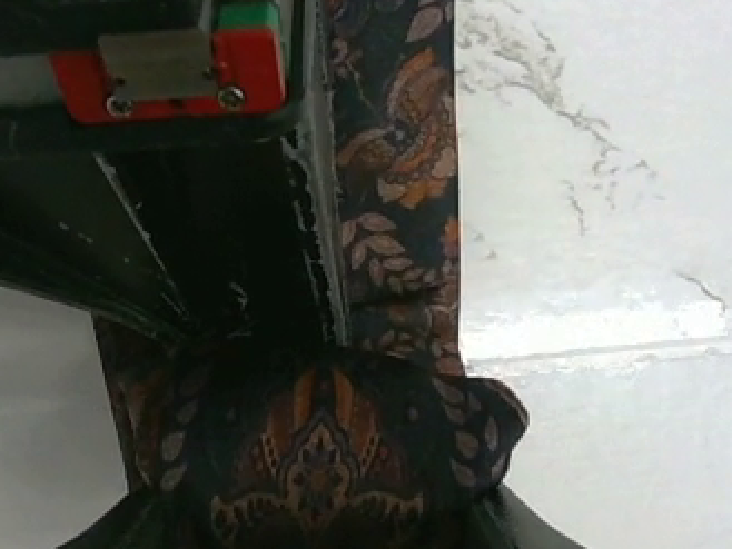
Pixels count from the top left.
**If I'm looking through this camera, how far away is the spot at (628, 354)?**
It's 0.176 meters away.

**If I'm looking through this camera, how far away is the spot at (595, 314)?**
It's 0.174 meters away.

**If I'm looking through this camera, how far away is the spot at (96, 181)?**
It's 0.115 meters away.

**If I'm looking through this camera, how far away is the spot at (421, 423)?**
It's 0.117 meters away.

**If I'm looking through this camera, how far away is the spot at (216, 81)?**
It's 0.078 meters away.

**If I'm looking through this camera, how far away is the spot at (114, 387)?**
It's 0.156 meters away.

